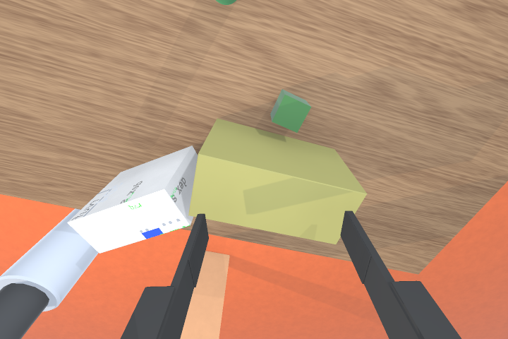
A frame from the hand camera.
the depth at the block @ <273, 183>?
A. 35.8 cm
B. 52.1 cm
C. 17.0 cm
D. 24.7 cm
C. 17.0 cm
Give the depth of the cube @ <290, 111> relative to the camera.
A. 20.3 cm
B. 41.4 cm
A. 20.3 cm
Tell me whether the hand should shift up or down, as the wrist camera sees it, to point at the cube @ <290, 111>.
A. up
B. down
A. up
